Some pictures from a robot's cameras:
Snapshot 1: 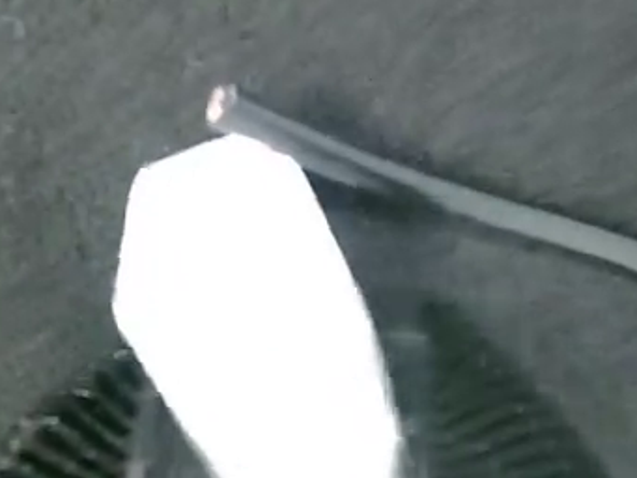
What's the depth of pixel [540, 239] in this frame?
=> Approx. 4.8 inches
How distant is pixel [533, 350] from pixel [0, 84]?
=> Approx. 3.3 inches
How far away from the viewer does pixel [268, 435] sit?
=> Approx. 4.1 inches
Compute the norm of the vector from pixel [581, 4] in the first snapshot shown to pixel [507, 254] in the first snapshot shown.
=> Approx. 1.4 inches
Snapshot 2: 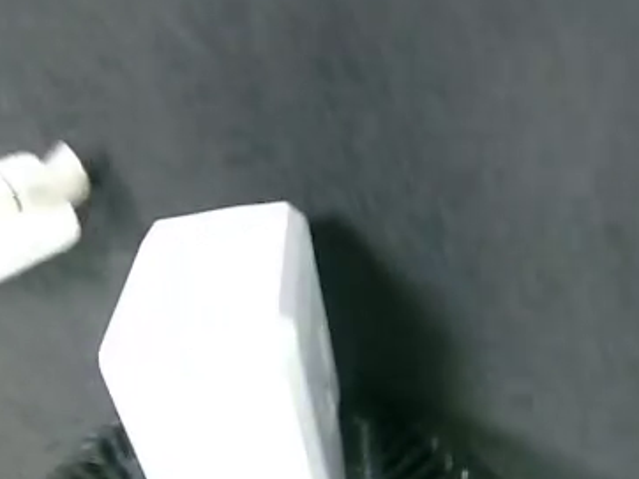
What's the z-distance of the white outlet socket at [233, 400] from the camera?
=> Approx. 3.7 inches
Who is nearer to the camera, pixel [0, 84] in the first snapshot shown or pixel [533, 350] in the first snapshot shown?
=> Pixel [0, 84] in the first snapshot shown
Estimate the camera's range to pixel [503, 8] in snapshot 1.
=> Approx. 4.2 inches
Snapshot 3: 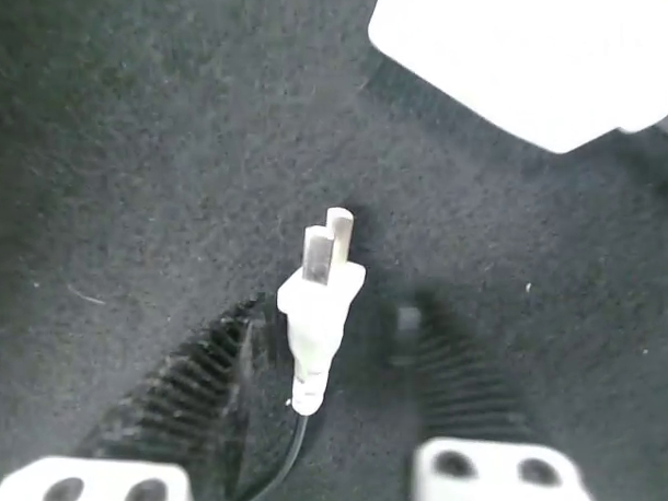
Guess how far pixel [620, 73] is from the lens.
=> Approx. 3.5 inches
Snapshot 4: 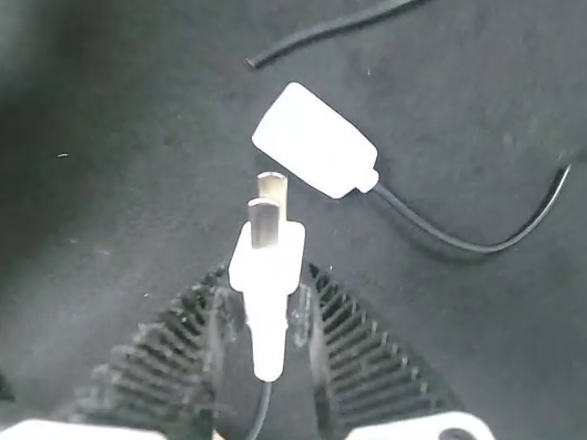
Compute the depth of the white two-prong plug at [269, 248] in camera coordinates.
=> Approx. 4.1 inches
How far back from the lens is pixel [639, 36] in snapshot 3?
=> Approx. 3.3 inches
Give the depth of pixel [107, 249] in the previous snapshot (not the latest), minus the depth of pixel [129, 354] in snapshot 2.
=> 1.1 inches
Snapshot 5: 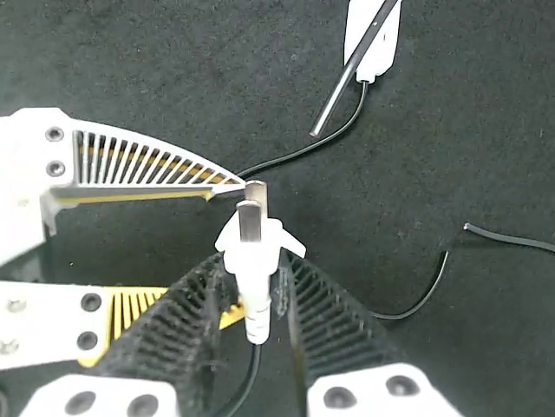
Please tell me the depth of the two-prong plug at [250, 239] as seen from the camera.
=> Approx. 4.1 inches
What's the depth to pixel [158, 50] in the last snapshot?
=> Approx. 9.7 inches
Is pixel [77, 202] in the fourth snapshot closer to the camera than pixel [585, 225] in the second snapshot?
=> No
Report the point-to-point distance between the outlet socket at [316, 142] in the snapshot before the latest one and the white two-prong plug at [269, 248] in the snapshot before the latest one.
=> Approx. 4.7 inches
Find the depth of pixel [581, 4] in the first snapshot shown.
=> Approx. 4.2 inches
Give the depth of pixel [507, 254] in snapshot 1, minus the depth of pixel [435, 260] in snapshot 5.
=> -5.8 inches
